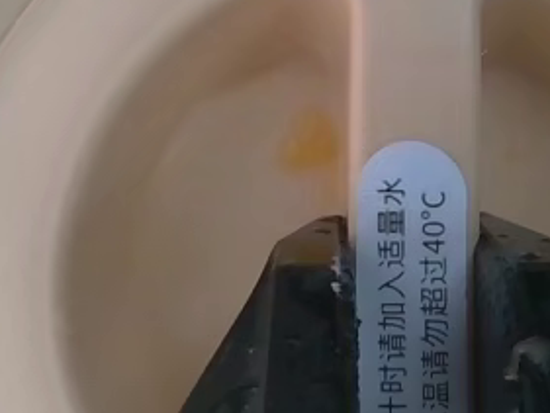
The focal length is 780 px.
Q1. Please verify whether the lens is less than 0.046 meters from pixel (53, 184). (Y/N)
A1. N

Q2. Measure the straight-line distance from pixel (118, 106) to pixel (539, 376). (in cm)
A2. 6.4

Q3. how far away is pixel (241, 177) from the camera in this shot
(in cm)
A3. 11.5

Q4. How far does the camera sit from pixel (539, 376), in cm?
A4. 6.6

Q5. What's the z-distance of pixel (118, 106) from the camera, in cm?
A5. 10.3

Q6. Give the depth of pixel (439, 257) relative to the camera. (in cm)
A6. 8.8

